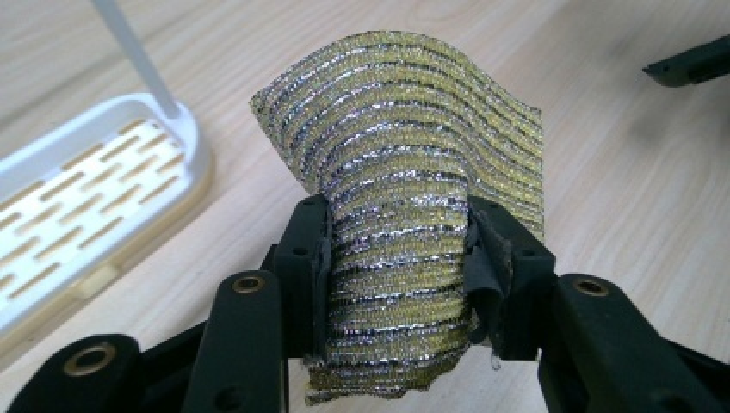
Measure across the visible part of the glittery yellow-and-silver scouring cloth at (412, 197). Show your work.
Physical span ~ 8.4 cm
Edges: (381, 33), (446, 370)
Span in pixels = sqrt((446 - 381)**2 + (370 - 33)**2) = 343 px
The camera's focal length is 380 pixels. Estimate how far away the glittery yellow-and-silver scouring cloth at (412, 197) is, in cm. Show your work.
Depth = focal length * physical span / span in pixels = 380 * 8.4 / 343 = 9.3 cm
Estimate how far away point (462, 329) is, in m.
0.083
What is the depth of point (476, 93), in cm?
10.8
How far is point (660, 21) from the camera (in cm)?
28.6
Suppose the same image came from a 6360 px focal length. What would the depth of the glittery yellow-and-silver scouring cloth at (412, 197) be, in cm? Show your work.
Depth = focal length * physical span / span in pixels = 6360 * 8.4 / 343 = 155.8 cm
